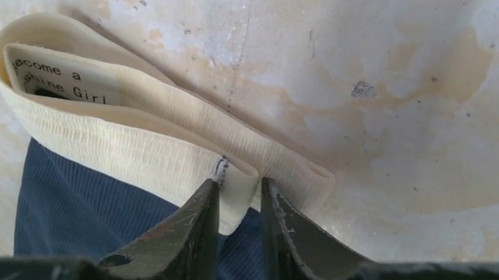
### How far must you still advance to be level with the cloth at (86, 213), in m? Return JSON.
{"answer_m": 0.022}

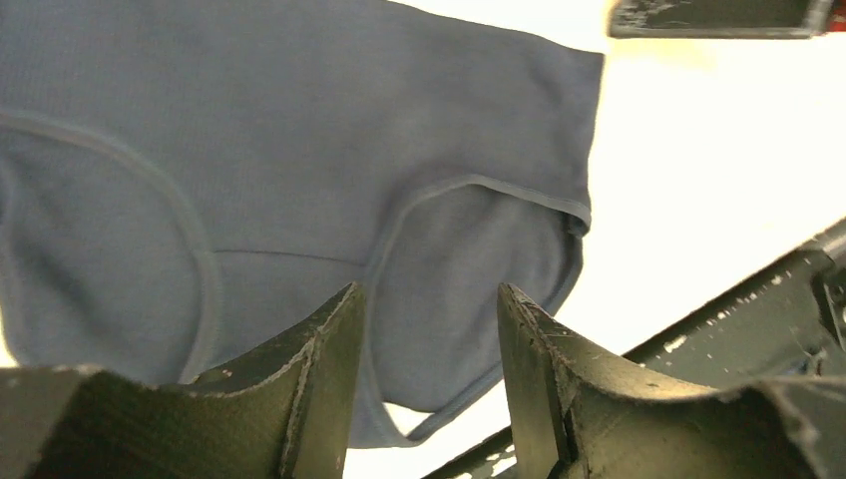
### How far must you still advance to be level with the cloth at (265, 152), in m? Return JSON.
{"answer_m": 0.071}

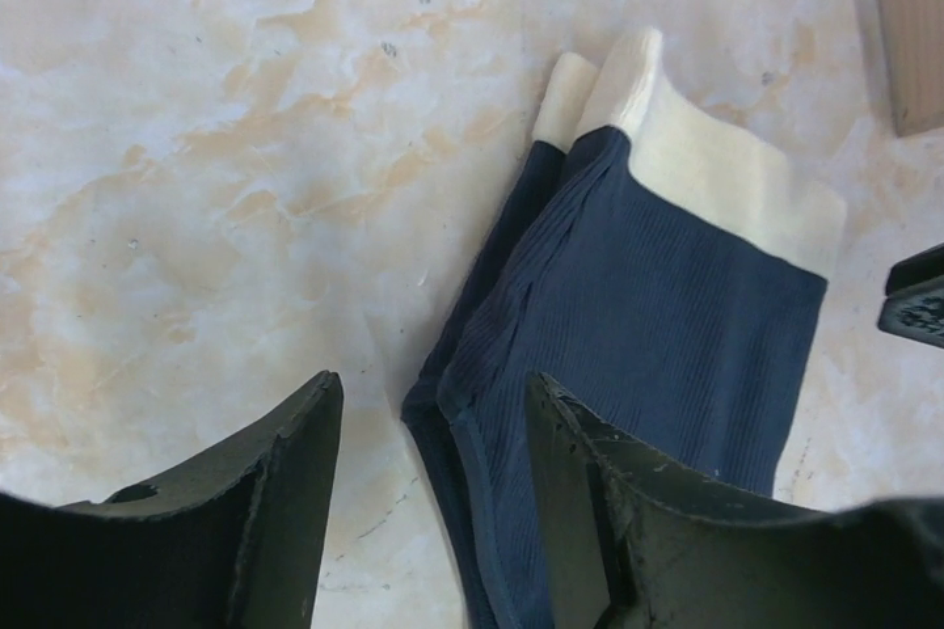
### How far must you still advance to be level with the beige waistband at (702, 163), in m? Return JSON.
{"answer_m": 0.103}

